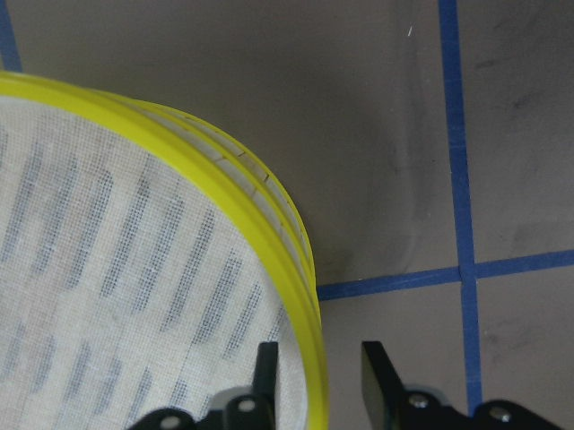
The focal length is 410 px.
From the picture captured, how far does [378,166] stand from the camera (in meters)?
0.24

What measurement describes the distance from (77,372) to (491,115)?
245mm

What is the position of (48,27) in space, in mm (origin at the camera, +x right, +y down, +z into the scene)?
(-134, -102, 226)

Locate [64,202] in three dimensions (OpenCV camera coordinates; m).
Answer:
(-0.086, -0.004, 0.155)

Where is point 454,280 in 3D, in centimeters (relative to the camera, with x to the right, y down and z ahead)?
(9.9, 4.2, 25.5)

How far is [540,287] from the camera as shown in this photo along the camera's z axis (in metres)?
0.26

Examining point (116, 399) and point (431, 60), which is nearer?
point (116, 399)

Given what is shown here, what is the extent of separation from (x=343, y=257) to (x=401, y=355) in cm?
7.5

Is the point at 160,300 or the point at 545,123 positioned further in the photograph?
the point at 545,123

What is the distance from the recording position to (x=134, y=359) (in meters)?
0.17

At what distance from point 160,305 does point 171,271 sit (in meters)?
0.01

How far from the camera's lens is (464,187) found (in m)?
0.24

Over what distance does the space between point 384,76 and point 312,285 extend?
12.2 centimetres

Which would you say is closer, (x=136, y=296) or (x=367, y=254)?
(x=136, y=296)

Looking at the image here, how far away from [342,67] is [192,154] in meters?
0.14

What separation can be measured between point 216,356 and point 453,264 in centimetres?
15.7

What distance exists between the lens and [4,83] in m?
0.11

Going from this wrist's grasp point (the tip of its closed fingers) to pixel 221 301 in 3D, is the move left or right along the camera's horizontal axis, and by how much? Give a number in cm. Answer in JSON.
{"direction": "left", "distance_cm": 3.9}

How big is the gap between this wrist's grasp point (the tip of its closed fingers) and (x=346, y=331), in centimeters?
10.5

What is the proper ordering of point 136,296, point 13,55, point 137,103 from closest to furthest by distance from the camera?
point 136,296 → point 137,103 → point 13,55

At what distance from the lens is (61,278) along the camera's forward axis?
16.2 centimetres

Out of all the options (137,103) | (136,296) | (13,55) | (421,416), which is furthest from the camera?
(13,55)

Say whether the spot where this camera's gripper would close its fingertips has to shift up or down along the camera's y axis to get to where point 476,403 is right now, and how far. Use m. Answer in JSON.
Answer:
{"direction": "down", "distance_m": 0.066}

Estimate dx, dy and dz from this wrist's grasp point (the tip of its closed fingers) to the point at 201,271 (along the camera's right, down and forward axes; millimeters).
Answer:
(-46, -37, 1)

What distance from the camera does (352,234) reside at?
24.9cm

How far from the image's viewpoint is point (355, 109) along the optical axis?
235 millimetres

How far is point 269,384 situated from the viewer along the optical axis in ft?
0.41
